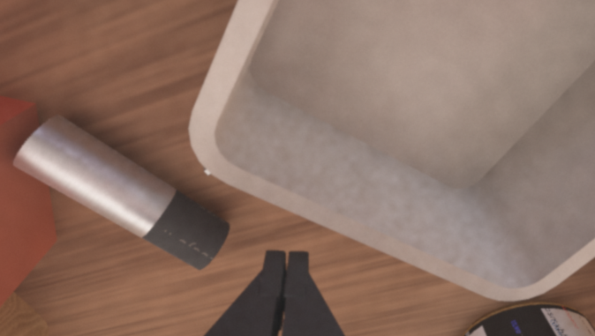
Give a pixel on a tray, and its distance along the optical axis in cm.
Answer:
[458, 106], 12.2 cm

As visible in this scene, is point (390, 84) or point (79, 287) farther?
point (79, 287)

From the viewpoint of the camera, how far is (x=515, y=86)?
0.117 metres

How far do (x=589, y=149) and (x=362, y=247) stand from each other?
8.9 centimetres

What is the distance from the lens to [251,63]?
11.8 cm

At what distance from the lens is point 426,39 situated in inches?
4.38

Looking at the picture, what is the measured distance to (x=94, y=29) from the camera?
119 mm

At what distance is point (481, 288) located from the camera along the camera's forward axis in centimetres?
10.0

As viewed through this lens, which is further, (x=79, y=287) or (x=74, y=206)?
(x=79, y=287)

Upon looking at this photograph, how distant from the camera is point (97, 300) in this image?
0.188 meters

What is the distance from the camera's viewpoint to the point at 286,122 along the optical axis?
0.370ft

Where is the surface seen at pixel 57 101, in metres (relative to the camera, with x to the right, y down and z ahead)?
(-0.081, -0.022, 0.132)

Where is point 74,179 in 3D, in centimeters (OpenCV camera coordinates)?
(-7.1, 0.4, 12.4)

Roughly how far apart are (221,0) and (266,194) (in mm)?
63

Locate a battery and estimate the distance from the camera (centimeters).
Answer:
(122, 191), 12.8 centimeters

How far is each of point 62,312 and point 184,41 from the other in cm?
15.7

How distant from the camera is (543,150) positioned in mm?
115

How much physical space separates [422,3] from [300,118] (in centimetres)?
4.9
